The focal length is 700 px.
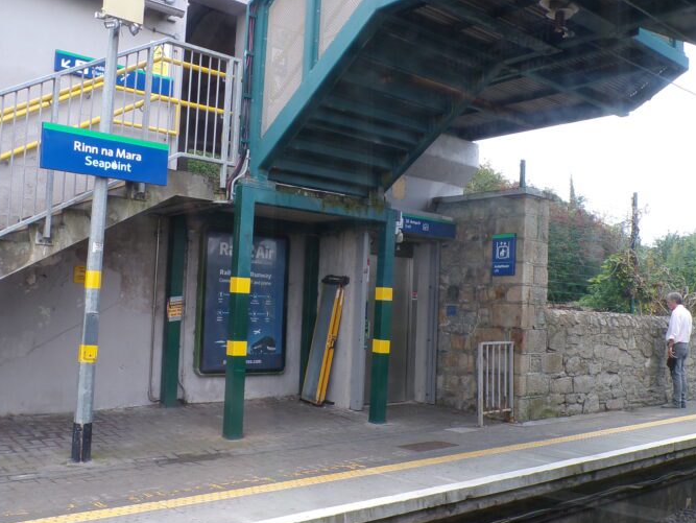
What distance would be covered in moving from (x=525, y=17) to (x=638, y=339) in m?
6.64

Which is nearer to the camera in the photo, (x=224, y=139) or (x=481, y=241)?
(x=224, y=139)

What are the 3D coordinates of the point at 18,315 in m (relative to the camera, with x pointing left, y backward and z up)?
(3.71, -8.33, -0.62)

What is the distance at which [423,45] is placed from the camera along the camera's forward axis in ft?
24.9

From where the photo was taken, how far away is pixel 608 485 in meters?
7.25

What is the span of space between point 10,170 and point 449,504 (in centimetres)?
514

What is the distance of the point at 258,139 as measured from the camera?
327 inches

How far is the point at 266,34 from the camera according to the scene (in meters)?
8.59

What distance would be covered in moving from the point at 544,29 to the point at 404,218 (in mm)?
3649

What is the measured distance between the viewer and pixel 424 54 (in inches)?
305

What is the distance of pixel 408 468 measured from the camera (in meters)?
6.51

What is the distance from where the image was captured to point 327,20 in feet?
25.5

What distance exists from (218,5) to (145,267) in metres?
4.34

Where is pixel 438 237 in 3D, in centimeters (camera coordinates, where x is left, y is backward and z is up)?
(-141, -1071, 37)

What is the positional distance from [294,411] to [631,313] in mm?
6481

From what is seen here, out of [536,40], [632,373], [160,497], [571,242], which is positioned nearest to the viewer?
[160,497]

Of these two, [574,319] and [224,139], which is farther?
[574,319]

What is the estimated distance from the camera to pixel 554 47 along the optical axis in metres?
7.45

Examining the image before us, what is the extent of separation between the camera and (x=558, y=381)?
10109 mm

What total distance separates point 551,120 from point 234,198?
17.9 feet

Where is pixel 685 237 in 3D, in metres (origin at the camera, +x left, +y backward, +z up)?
(-10.41, -20.75, 0.75)

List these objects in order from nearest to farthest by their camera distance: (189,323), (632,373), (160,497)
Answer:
(160,497) → (189,323) → (632,373)

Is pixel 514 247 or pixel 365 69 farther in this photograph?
pixel 514 247
